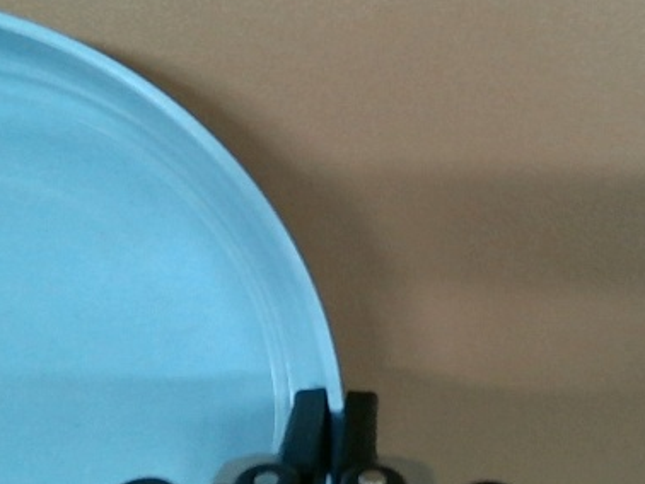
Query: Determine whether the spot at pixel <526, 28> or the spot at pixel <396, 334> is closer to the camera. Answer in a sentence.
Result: Comparing the spot at pixel <526, 28> with the spot at pixel <396, 334>, the nearer to the camera is the spot at pixel <526, 28>.
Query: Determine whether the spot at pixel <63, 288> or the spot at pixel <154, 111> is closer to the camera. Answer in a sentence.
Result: Comparing the spot at pixel <63, 288> with the spot at pixel <154, 111>, the nearer to the camera is the spot at pixel <154, 111>.
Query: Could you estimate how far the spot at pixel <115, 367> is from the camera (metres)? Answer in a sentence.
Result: The spot at pixel <115, 367> appears at a camera distance of 0.180 m.
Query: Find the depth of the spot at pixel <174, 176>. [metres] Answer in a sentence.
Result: The distance from the camera to the spot at pixel <174, 176> is 0.160 m.
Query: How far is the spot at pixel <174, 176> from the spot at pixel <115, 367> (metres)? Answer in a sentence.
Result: In the real scene, the spot at pixel <174, 176> and the spot at pixel <115, 367> are separated by 0.056 m, point to point.
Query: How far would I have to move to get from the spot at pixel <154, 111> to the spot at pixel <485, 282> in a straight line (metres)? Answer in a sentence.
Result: The actual distance between the spot at pixel <154, 111> and the spot at pixel <485, 282> is close to 0.093 m.
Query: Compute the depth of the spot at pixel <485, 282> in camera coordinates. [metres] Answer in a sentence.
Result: The spot at pixel <485, 282> lies at roughly 0.174 m from the camera.
